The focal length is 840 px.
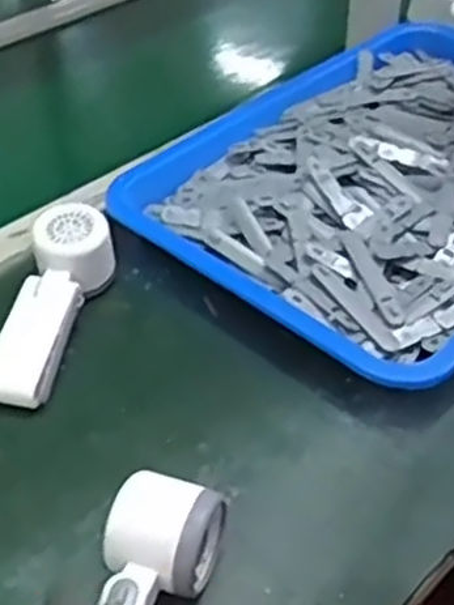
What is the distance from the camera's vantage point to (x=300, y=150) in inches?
29.06

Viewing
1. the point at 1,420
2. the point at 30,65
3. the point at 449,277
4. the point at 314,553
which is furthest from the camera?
the point at 30,65

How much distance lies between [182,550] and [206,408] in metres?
0.15

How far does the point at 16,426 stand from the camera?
56.4 cm

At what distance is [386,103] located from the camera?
807 mm

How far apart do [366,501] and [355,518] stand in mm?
14

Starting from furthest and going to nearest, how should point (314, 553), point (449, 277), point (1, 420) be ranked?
point (449, 277) > point (1, 420) > point (314, 553)

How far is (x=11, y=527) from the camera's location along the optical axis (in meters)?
0.50

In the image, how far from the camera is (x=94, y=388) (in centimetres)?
59.5

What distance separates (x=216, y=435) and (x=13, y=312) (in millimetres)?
173

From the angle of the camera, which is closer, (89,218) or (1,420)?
(1,420)

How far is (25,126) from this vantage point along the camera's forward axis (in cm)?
170.8

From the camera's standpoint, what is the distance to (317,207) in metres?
0.68

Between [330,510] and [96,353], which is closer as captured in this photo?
[330,510]

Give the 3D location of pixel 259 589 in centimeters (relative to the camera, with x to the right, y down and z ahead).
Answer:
(1.8, 16.3, 47.4)

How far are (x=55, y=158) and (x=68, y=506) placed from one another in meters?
1.40

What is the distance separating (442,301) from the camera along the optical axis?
60.5 cm

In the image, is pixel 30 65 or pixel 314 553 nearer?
pixel 314 553

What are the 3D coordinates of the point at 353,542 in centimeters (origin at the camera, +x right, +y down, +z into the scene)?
(7.5, 14.2, 49.7)

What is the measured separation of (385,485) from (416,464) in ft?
0.09

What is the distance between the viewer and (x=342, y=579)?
1.570 ft

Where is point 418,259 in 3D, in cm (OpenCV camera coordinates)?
(14.4, -3.2, 63.8)

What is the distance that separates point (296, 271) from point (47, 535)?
0.26 m
